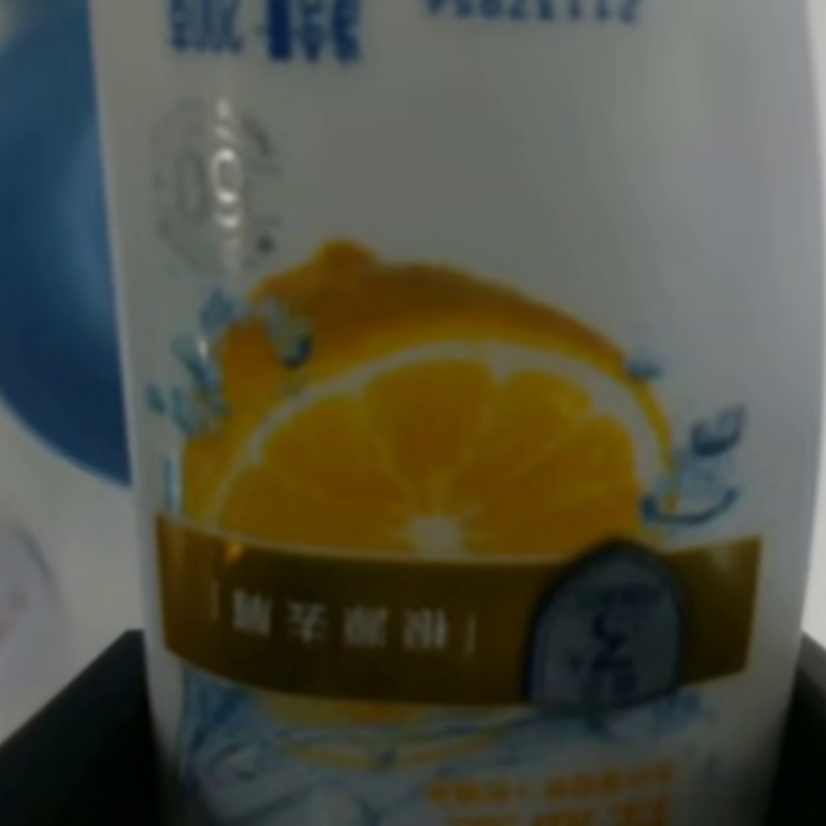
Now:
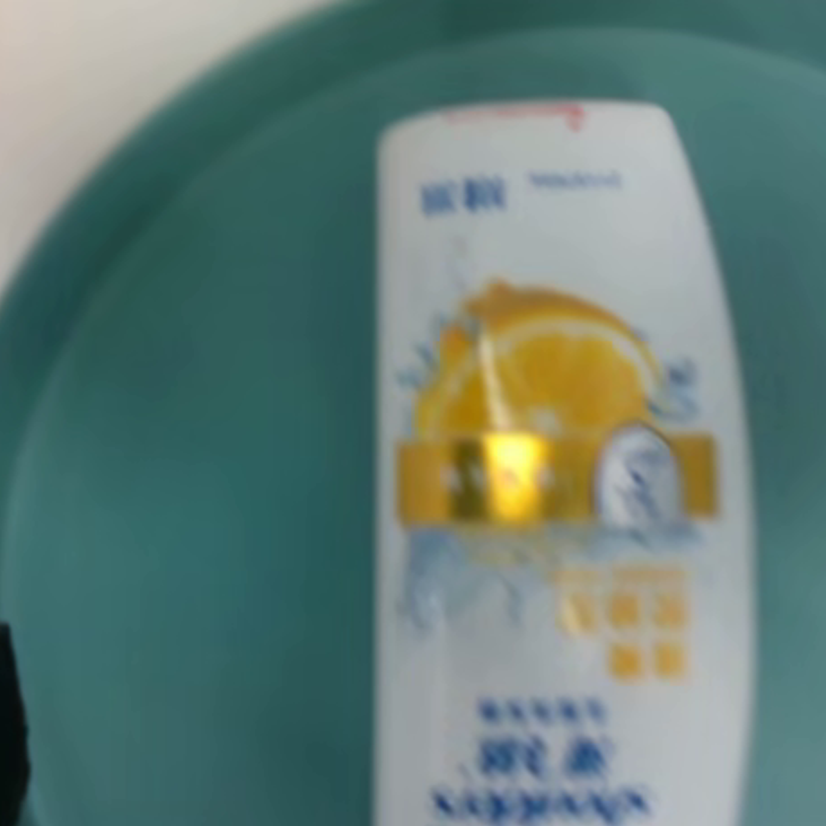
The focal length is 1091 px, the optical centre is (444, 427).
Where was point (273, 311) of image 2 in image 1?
out of view
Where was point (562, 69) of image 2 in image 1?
out of view
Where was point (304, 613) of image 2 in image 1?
out of view
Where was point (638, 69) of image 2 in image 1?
out of view
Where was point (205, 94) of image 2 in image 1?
out of view
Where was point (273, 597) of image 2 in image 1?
out of view
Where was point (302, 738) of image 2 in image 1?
out of view
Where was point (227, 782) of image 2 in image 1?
out of view
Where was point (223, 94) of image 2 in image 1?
out of view
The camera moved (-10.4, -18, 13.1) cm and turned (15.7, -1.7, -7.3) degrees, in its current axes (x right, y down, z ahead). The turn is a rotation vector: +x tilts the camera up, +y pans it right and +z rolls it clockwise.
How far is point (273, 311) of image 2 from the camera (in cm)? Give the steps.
In image 1: out of view, so can't triangulate
Depth by eye ≈ 20.3 cm
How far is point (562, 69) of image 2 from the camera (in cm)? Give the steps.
In image 1: out of view, so can't triangulate
Depth by eye ≈ 19.9 cm
